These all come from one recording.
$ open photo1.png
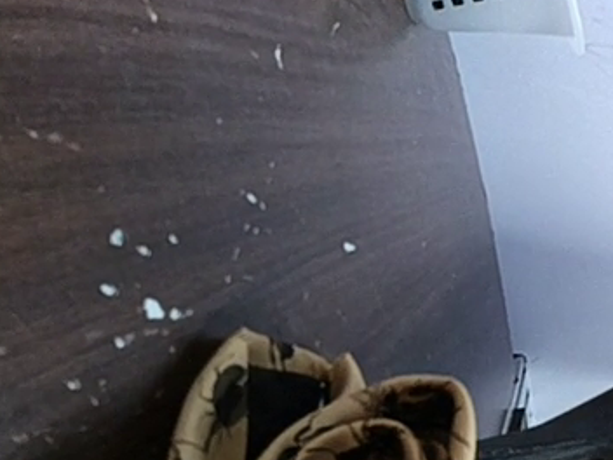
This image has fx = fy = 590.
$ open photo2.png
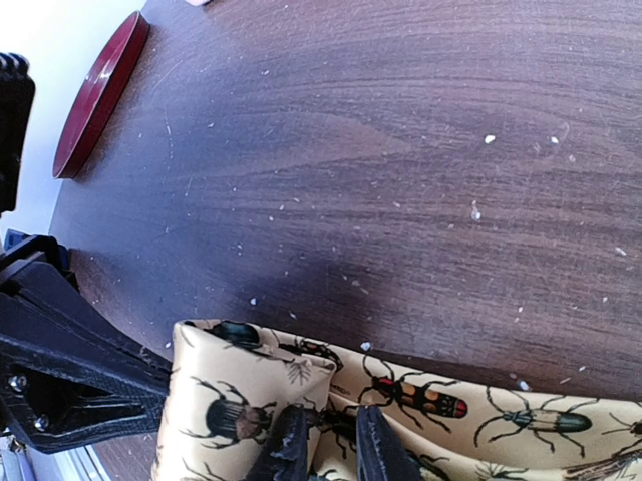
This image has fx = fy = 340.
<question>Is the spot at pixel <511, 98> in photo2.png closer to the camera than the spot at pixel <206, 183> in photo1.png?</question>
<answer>Yes.</answer>
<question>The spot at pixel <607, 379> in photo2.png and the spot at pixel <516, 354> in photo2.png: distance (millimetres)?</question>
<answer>Roughly 28 mm.</answer>
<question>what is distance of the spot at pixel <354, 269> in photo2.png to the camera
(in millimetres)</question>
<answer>Roughly 116 mm.</answer>
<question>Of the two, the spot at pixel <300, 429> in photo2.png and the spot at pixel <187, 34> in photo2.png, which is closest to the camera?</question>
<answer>The spot at pixel <300, 429> in photo2.png.</answer>
